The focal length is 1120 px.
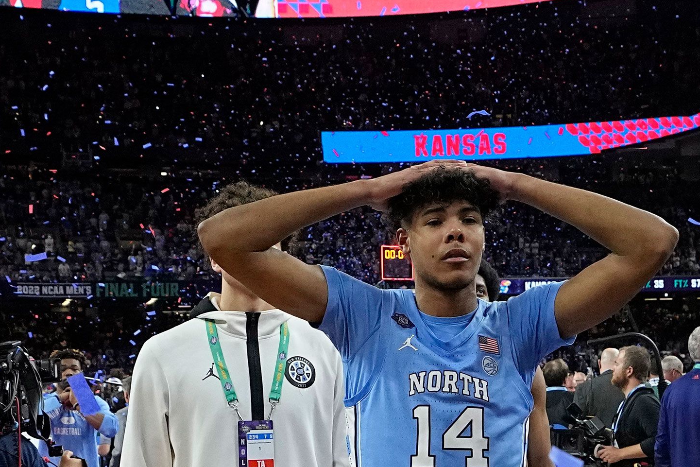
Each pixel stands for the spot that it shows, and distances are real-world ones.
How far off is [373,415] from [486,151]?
90.0 feet

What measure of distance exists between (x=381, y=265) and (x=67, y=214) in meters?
13.0

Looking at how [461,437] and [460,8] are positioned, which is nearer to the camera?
[461,437]

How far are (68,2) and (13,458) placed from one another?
27348 millimetres

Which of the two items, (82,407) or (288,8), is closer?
(82,407)

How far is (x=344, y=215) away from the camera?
103 ft

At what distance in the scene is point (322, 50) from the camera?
109 ft

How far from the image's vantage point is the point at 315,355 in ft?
10.8

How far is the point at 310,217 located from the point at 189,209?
96.3 ft

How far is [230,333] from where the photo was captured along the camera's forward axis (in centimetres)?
327

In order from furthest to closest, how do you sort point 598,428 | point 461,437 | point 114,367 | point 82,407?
point 114,367, point 598,428, point 82,407, point 461,437

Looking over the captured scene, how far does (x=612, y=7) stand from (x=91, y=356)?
693 inches

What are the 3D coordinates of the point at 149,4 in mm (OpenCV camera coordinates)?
(-5399, -6175, 30015)

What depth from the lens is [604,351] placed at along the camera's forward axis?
9023 millimetres

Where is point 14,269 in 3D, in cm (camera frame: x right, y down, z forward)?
(-811, 86, 2715)

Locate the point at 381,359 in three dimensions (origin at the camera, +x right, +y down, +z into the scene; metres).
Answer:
(0.07, 0.29, 2.61)

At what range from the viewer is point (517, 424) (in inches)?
101

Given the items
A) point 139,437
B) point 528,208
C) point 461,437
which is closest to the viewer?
point 461,437

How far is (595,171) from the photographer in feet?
108

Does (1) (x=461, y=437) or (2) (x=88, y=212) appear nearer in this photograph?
(1) (x=461, y=437)

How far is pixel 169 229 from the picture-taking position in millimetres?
30594

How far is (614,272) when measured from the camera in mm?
2550

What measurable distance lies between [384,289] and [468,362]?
0.90 ft
